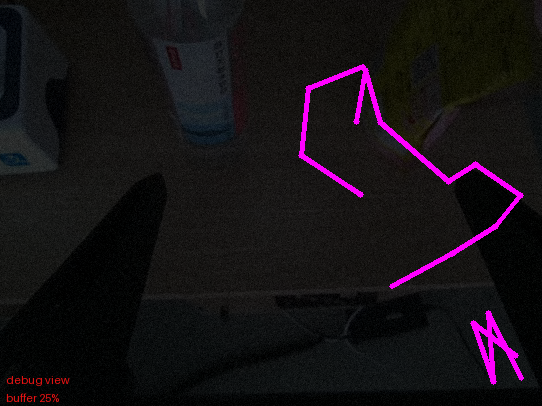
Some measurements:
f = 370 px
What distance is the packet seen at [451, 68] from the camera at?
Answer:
Around 0.228 m.
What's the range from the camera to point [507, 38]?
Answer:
Around 0.191 m.
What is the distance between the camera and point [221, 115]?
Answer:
Around 0.235 m.
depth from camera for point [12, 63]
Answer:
Around 0.263 m.
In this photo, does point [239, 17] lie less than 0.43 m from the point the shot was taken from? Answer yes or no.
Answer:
Yes.
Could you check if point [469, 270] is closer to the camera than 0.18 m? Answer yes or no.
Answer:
No.
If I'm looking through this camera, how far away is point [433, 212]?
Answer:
Around 0.322 m.
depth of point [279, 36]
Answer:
Around 0.370 m.
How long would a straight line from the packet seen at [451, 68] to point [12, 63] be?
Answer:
Around 0.303 m.
